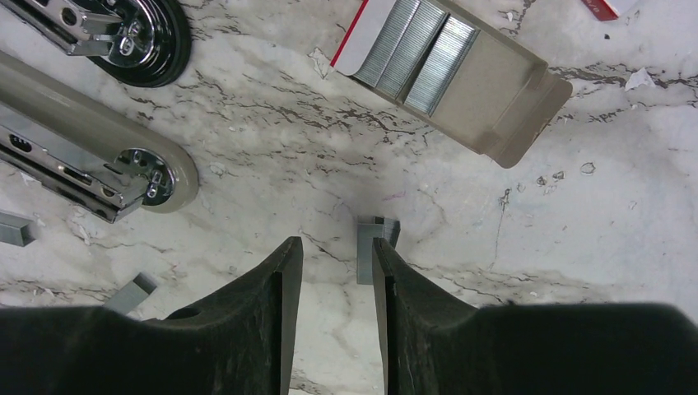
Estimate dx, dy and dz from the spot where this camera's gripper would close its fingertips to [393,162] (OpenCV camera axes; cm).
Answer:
(2.4, -3.5, 0.9)

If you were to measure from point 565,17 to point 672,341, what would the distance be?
0.135m

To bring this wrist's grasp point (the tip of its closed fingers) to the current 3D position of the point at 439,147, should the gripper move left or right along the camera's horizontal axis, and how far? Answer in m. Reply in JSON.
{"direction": "right", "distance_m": 0.043}

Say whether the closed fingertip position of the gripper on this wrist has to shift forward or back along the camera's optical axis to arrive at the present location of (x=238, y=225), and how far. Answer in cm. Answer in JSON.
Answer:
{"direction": "forward", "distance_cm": 3.0}

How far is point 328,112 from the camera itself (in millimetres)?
151

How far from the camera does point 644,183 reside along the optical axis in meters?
0.153

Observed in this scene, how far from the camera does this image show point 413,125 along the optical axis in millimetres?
151

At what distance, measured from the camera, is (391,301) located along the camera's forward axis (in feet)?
0.278

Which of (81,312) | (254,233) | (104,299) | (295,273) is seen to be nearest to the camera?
(81,312)

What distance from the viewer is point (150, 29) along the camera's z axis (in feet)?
0.435

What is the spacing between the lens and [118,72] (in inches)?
5.63

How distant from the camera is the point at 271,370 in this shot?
0.286 feet

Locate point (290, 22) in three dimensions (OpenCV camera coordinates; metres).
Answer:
(-0.023, -0.068, 0.138)

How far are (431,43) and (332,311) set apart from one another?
143mm

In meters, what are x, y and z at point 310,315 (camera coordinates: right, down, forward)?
(-0.023, 0.065, 0.200)

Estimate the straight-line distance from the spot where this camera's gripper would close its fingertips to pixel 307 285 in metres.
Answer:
0.054

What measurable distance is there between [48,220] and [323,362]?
0.563 feet

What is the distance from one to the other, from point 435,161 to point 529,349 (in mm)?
131

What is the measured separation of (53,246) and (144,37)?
0.450 ft

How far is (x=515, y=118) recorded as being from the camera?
143mm

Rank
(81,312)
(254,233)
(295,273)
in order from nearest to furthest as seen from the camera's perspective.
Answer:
(81,312) < (295,273) < (254,233)

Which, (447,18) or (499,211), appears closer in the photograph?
(447,18)

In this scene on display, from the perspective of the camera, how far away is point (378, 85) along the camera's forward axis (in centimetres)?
13.9

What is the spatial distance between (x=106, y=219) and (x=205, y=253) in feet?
0.184

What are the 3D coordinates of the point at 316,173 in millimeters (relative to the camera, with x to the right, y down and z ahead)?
(-16, -12, 164)

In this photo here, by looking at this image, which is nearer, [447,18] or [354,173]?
[447,18]

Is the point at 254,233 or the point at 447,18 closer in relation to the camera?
the point at 447,18
